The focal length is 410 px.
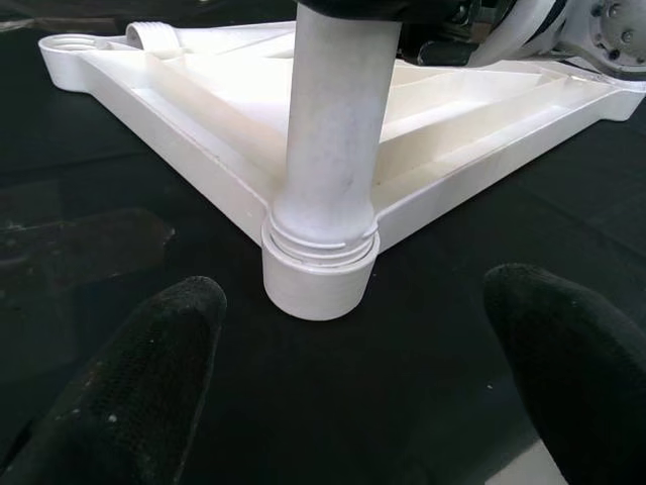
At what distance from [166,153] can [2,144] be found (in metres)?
0.102

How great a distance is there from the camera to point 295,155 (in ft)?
0.489

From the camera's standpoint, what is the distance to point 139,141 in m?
0.295

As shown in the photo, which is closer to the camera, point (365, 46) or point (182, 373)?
point (182, 373)

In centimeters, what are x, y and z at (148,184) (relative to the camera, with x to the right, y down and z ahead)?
(-10.9, -3.6, 25.3)

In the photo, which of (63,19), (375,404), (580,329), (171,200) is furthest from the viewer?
(63,19)

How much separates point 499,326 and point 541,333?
13 mm

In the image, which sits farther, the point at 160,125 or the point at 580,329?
the point at 160,125

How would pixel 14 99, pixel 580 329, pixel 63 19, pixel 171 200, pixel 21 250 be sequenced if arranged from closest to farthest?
1. pixel 580 329
2. pixel 21 250
3. pixel 171 200
4. pixel 14 99
5. pixel 63 19

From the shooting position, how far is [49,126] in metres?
0.293

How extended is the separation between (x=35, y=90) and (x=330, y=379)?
0.349m

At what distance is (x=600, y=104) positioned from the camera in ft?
1.371

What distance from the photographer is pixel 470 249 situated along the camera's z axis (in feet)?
0.801

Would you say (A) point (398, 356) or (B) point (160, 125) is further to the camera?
(B) point (160, 125)

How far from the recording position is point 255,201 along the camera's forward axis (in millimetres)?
206

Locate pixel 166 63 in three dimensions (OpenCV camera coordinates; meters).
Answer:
(-0.131, -0.149, 0.334)

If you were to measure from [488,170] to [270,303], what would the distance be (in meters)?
0.187

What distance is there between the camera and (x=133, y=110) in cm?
28.8

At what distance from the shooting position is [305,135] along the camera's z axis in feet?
0.464

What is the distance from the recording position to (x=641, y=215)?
29.9 centimetres

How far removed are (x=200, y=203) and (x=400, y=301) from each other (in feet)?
0.432

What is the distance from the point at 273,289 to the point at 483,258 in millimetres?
131

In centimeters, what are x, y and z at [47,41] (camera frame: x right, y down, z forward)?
(-23.0, -16.8, 33.7)
